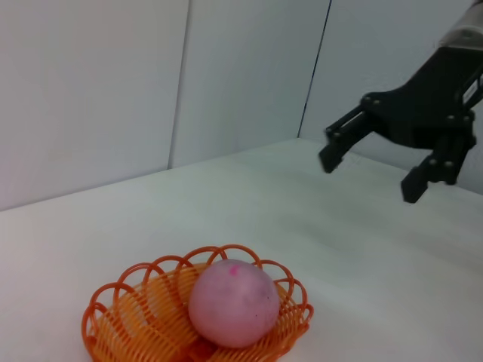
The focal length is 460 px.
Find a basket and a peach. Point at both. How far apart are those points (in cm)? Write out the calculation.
Basket: at (113, 308), depth ≈ 30.1 cm
Peach: at (233, 304), depth ≈ 30.4 cm
Gap across the image ≈ 7.8 cm
Depth gap = 30.4 − 30.1 = 0.3 cm
Distance = √(gap across the image² + depth gap²) = √(7.8² + 0.3²) = 7.8 cm
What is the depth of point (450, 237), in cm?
59.1
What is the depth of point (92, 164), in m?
0.535
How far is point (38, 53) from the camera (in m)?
0.436
